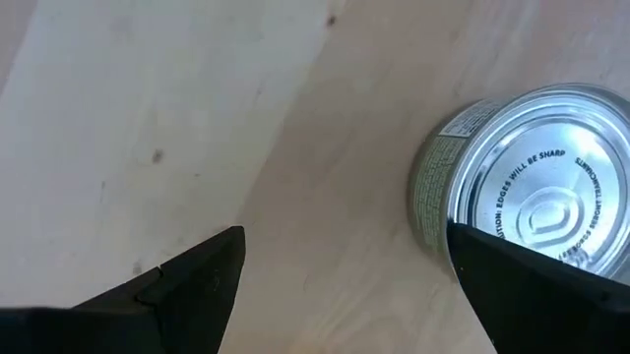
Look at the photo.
> What would it take, sideways and vertically, for the arm to point at the can? (in cm) Tell me briefly.
Adjust 6.1 centimetres to the right and 2.3 centimetres up.
> Approach-axis distance from fingertips to the can, please. (in cm) Tell me briefly.
The can: 0.9 centimetres.
